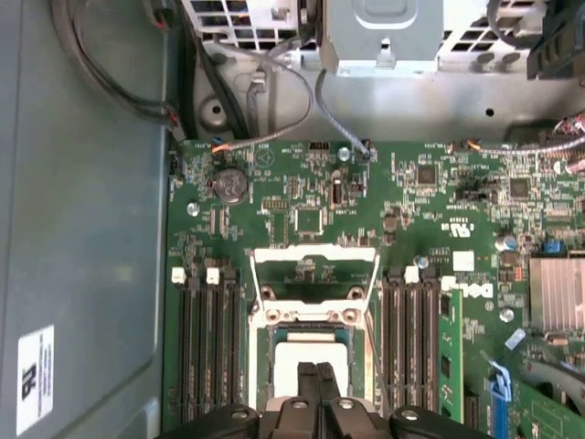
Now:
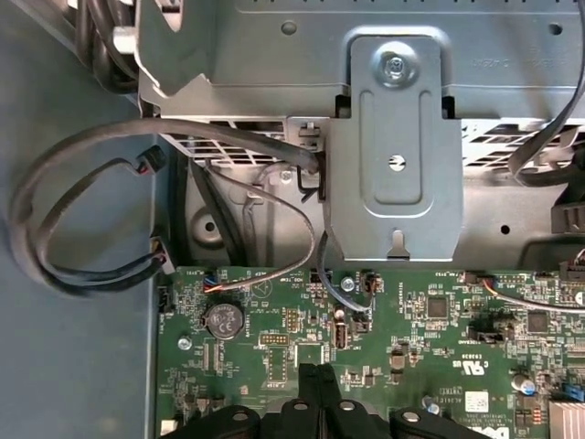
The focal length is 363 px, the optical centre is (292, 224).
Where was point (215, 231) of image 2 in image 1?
[221, 114]
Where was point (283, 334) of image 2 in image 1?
[284, 200]
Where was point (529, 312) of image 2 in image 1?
[511, 180]
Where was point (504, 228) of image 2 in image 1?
[488, 111]
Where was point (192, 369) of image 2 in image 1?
[199, 233]
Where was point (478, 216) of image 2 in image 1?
[465, 99]
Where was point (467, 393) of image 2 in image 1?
[455, 253]
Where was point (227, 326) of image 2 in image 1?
[232, 190]
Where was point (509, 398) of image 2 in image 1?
[493, 257]
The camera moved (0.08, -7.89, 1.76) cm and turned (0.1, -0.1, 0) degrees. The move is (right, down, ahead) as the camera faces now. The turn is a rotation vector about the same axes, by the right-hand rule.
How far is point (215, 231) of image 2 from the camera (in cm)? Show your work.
In image 1: (221, 114)
Lens distortion: small
Corrected for the turn = (221, 114) rotated by (-0.1, 0.1, 0) degrees = (222, 115)
Disparity in y = 115 - 231 = -116 px
Pixels from centre = 115 - 224 = -109 px
Depth = (focal length * move down - pixels from centre * move ahead) / disparity = (363 * (-7.89) - (-109) * 1.76) / (-116) = (-2864.07 - (-191.84)) / (-116) = -2672.23 / (-116) = 23.0 cm
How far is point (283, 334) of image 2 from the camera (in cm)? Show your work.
In image 1: (284, 200)
Lens distortion: small
Corrected for the turn = (284, 200) rotated by (-0.1, 0.1, 0) degrees = (285, 201)
Disparity in y = 201 - 334 = -133 px
Pixels from centre = 201 - 224 = -23 px
Depth = (focal length * move down - pixels from centre * move ahead) / disparity = (363 * (-7.89) - (-23) * 1.76) / (-133) = (-2864.07 - (-40.48)) / (-133) = -2823.59 / (-133) = 21.2 cm
